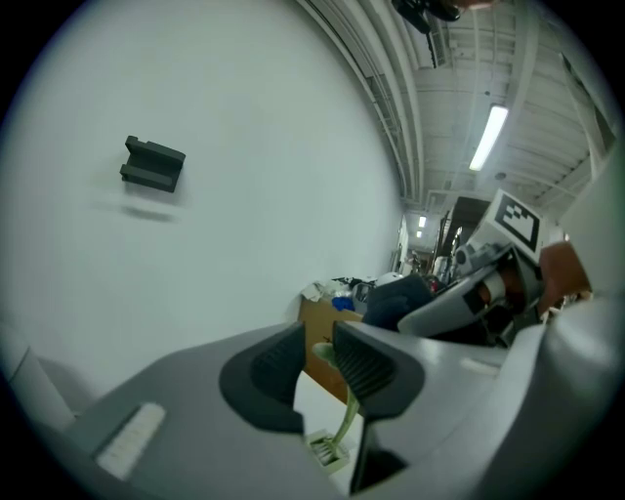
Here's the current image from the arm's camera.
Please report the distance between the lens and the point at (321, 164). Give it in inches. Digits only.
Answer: 31.9
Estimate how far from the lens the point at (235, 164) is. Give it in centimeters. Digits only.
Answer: 45.8
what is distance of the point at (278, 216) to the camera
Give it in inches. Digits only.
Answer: 26.2
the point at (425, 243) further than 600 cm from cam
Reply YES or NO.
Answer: NO
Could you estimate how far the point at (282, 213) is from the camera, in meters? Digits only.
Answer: 0.677
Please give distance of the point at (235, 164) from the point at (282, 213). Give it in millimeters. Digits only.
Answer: 295
